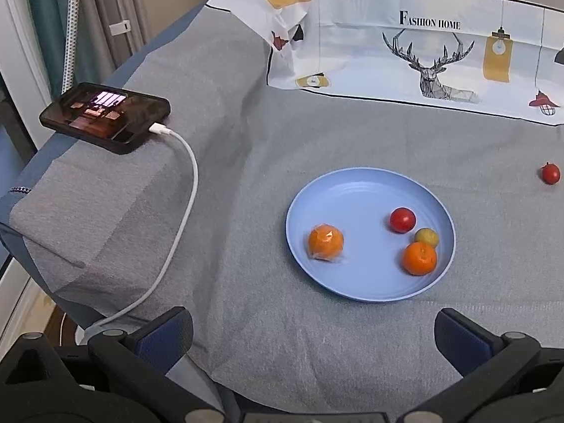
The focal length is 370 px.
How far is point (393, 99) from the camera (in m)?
0.64
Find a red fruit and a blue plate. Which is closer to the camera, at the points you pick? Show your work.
Red fruit: at (402, 220), depth ≈ 42.5 cm
Blue plate: at (352, 197), depth ≈ 46.8 cm
Comparison: 42.5 < 46.8
Answer: red fruit
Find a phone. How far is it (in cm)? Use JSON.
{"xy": [105, 117], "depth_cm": 31.7}
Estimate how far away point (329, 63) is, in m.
0.70
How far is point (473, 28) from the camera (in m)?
0.63
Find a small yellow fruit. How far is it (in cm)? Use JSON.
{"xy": [427, 237], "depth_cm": 40.8}
